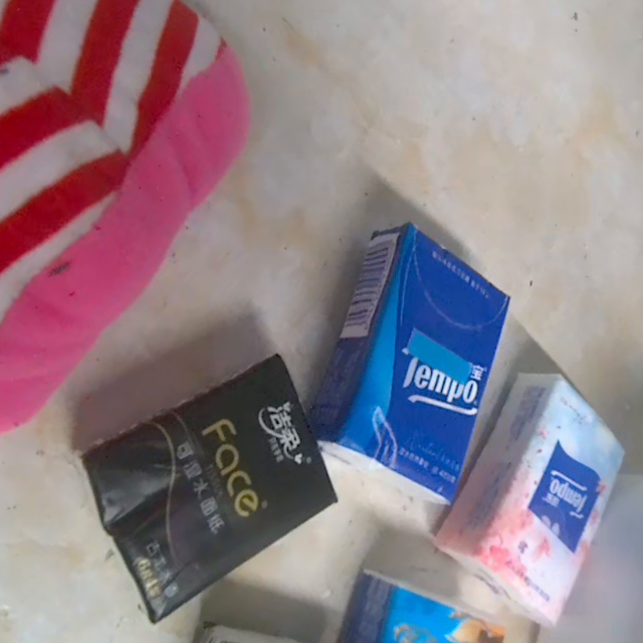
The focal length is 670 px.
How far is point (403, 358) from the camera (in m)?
0.21
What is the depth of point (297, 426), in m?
0.20
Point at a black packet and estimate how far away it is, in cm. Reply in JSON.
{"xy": [207, 481], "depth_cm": 18.4}
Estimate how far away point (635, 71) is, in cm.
33.3
